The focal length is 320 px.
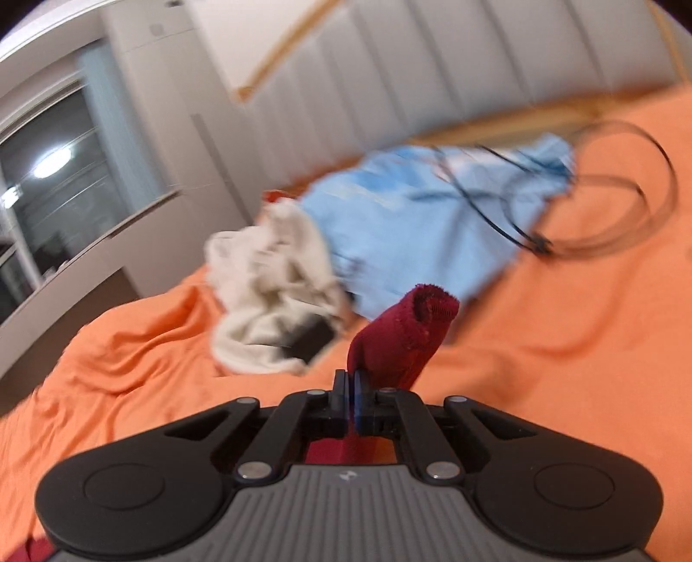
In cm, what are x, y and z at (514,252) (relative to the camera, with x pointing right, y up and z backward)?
(16.6, 5.0, -29.2)

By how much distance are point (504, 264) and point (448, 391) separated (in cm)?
15.4

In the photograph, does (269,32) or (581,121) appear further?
(269,32)

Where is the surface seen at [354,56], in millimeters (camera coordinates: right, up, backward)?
(13, 627, -645)

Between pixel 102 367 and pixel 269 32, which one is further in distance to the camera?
pixel 269 32

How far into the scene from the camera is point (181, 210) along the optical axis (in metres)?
1.52

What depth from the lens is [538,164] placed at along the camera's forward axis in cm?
35.4

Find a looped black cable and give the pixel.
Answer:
[604, 207]

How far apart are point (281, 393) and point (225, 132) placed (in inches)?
71.85

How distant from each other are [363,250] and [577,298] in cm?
22.8

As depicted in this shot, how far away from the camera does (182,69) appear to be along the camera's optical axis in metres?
1.35

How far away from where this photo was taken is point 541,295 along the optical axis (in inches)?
9.54

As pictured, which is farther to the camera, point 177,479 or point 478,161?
point 478,161

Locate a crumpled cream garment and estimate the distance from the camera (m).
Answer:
[272,293], 0.471 m

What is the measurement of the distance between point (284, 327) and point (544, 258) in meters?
0.32

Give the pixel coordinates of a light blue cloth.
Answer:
[423,216]

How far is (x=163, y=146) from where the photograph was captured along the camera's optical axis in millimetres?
1397

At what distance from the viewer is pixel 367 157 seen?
835 millimetres

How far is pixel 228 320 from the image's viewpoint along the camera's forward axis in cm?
45.3

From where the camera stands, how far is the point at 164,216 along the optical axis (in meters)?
1.46
